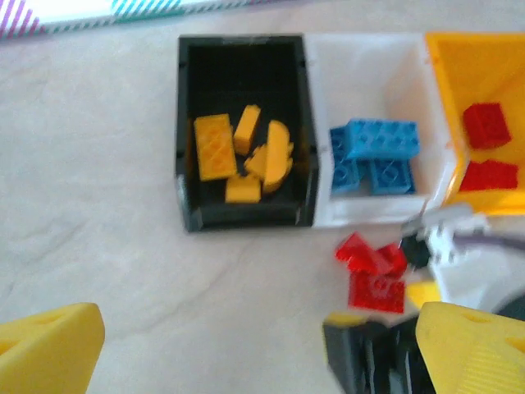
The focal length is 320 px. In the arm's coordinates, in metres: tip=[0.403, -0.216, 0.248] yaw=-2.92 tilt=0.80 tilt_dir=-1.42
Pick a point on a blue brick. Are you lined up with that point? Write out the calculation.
Blue brick: pixel (372, 139)
Going straight down, the gripper lands at: (242, 314)
Error right in the picture ≈ 0.114 m
Error up in the picture ≈ 0.148 m
Picture right, in the arm's axes = (cos(yaw), sin(yaw)) = (cos(-2.92), sin(-2.92)) = (-0.976, -0.220)
Picture up, in the arm's axes = (-sin(yaw), cos(yaw)) = (0.220, -0.976)
Move = error right · picture right + error up · picture up = 0.114 · (-0.976, -0.220) + 0.148 · (0.220, -0.976) = (-0.079, -0.170) m
Goal = tip + move = (0.403, -0.216) + (-0.079, -0.170) = (0.324, -0.386) m
Length of the move = √((-0.079)² + (-0.170)²) = 0.187 m
Lined up (within 0.02 m)? 0.187 ≥ 0.02, so no
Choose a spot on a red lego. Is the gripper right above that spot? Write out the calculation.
Red lego: pixel (484, 119)
Going straight down, the gripper lands at: (242, 314)
Error right in the picture ≈ 0.269 m
Error up in the picture ≈ 0.202 m
Picture right, in the arm's axes = (cos(yaw), sin(yaw)) = (cos(-2.92), sin(-2.92)) = (-0.976, -0.220)
Picture up, in the arm's axes = (-sin(yaw), cos(yaw)) = (0.220, -0.976)
Move = error right · picture right + error up · picture up = 0.269 · (-0.976, -0.220) + 0.202 · (0.220, -0.976) = (-0.218, -0.256) m
Goal = tip + move = (0.403, -0.216) + (-0.218, -0.256) = (0.185, -0.472) m
Length of the move = √((-0.218)² + (-0.256)²) = 0.336 m
Lined up (within 0.02 m)? 0.336 ≥ 0.02, so no
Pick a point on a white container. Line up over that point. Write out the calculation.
White container: pixel (363, 75)
Going straight down, the gripper lands at: (242, 314)
Error right in the picture ≈ 0.135 m
Error up in the picture ≈ 0.252 m
Picture right, in the arm's axes = (cos(yaw), sin(yaw)) = (cos(-2.92), sin(-2.92)) = (-0.976, -0.220)
Picture up, in the arm's axes = (-sin(yaw), cos(yaw)) = (0.220, -0.976)
Move = error right · picture right + error up · picture up = 0.135 · (-0.976, -0.220) + 0.252 · (0.220, -0.976) = (-0.076, -0.276) m
Goal = tip + move = (0.403, -0.216) + (-0.076, -0.276) = (0.327, -0.492) m
Length of the move = √((-0.076)² + (-0.276)²) = 0.286 m
Already lined up (within 0.02 m)? 0.286 ≥ 0.02, so no
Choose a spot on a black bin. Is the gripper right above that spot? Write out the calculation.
Black bin: pixel (226, 73)
Going straight down, the gripper lands at: (242, 314)
Error right in the picture ≈ -0.019 m
Error up in the picture ≈ 0.239 m
Picture right, in the arm's axes = (cos(yaw), sin(yaw)) = (cos(-2.92), sin(-2.92)) = (-0.976, -0.220)
Picture up, in the arm's axes = (-sin(yaw), cos(yaw)) = (0.220, -0.976)
Move = error right · picture right + error up · picture up = -0.019 · (-0.976, -0.220) + 0.239 · (0.220, -0.976) = (0.071, -0.229) m
Goal = tip + move = (0.403, -0.216) + (0.071, -0.229) = (0.474, -0.445) m
Length of the move = √(0.071² + (-0.229)²) = 0.240 m
Lined up (within 0.02 m)? 0.240 ≥ 0.02, so no
